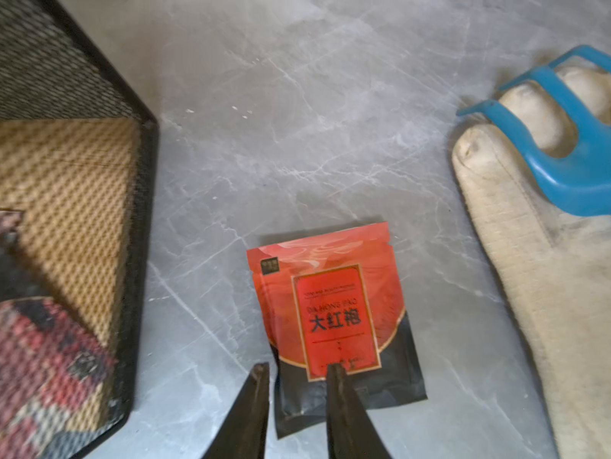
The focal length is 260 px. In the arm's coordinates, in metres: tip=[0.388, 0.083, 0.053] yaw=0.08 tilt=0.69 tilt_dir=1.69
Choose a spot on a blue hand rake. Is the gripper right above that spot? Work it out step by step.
Blue hand rake: at (596, 182)
Going straight down, the gripper lands at: (296, 354)
Gap right in the picture ≈ 0.151 m
Gap up in the picture ≈ 0.080 m
Picture right, in the arm's axes = (cos(yaw), sin(yaw)) = (cos(0.08), sin(0.08)) = (0.997, 0.080)
Picture up, in the arm's axes = (-sin(yaw), cos(yaw)) = (-0.080, 0.997)
Move = gap right × picture right + gap up × picture up = 0.151 × (0.997, 0.080) + 0.080 × (-0.080, 0.997) = (0.144, 0.092) m
Goal = tip + move = (0.388, 0.083) + (0.144, 0.092) = (0.532, 0.175) m
Distance to move = √(0.144² + 0.092²) = 0.171 m
Lined up (within 0.02 m)? 0.171 ≥ 0.02, so no
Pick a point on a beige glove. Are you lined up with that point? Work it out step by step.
Beige glove: at (578, 292)
Going straight down, the gripper lands at: (296, 354)
Gap right in the picture ≈ 0.151 m
Gap up in the picture ≈ 0.030 m
Picture right, in the arm's axes = (cos(yaw), sin(yaw)) = (cos(0.08), sin(0.08)) = (0.997, 0.080)
Picture up, in the arm's axes = (-sin(yaw), cos(yaw)) = (-0.080, 0.997)
Move = gap right × picture right + gap up × picture up = 0.151 × (0.997, 0.080) + 0.030 × (-0.080, 0.997) = (0.148, 0.042) m
Goal = tip + move = (0.388, 0.083) + (0.148, 0.042) = (0.536, 0.125) m
Distance to move = √(0.148² + 0.042²) = 0.154 m
Lined up (within 0.02 m)? 0.154 ≥ 0.02, so no
